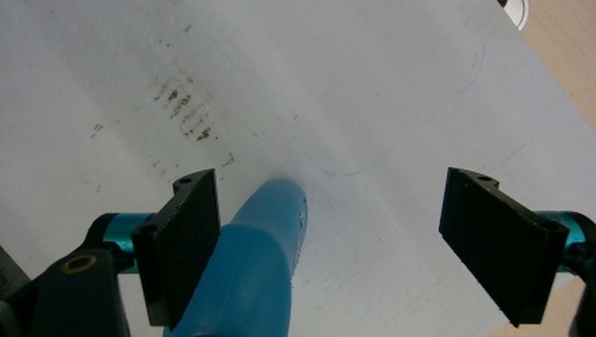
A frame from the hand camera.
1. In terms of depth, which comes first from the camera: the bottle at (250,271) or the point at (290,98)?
The bottle at (250,271)
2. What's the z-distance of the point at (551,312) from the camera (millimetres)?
285 millimetres
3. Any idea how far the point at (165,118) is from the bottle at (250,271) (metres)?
0.209 metres
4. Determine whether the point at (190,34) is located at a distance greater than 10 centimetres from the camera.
Yep
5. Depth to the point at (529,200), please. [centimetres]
26.8 centimetres
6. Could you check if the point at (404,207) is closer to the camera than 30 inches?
Yep
